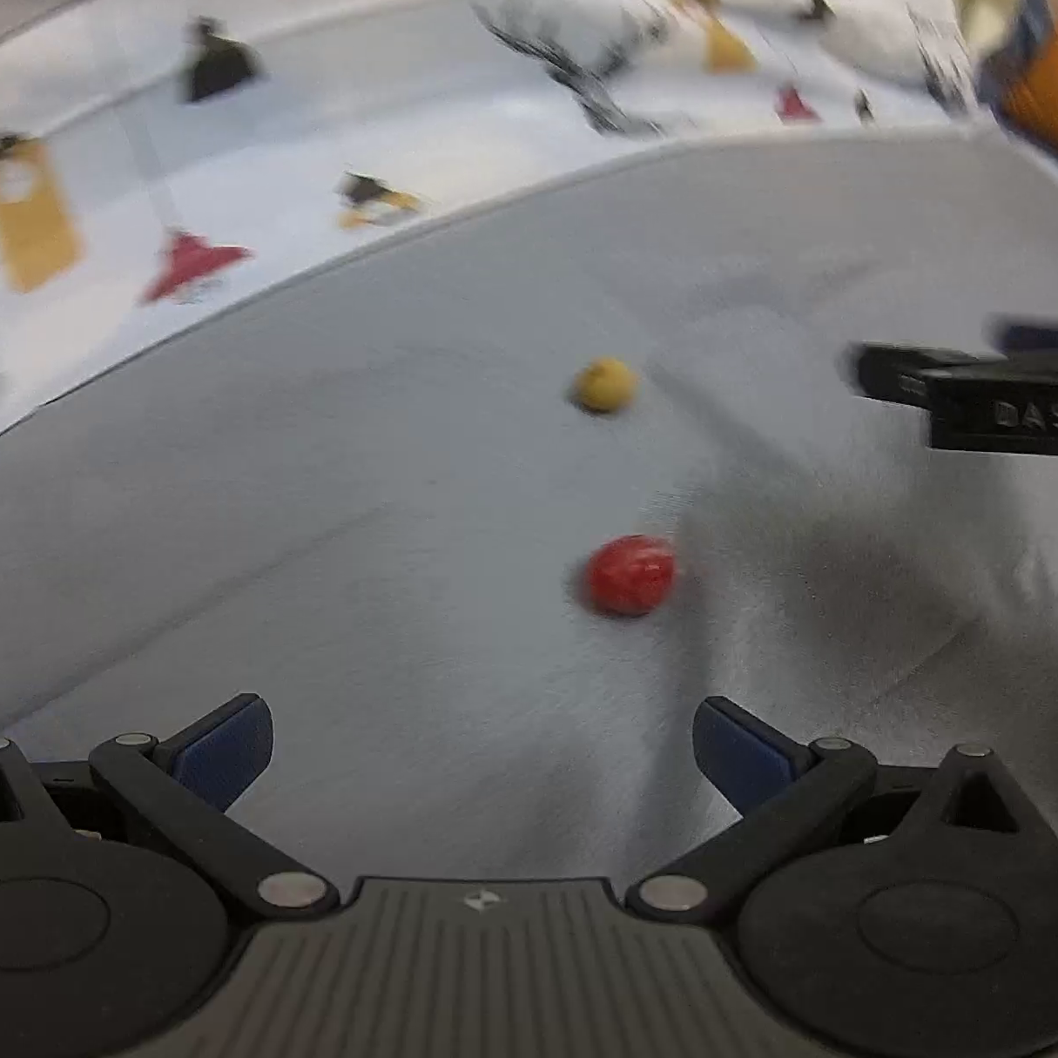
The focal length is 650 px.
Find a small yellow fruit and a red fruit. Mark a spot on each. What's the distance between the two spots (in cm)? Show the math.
Small yellow fruit: at (604, 386), depth ≈ 29.8 cm
Red fruit: at (634, 570), depth ≈ 23.5 cm
Difference across the image ≈ 8.5 cm
Depth difference = 29.8 - 23.5 = 6.3 cm
Total distance = √(difference across the image² + depth difference²) = √(8.5² + 6.3²) = 10.6 cm
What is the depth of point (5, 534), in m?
0.284
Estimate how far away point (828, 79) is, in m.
0.532
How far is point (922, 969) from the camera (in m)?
0.041
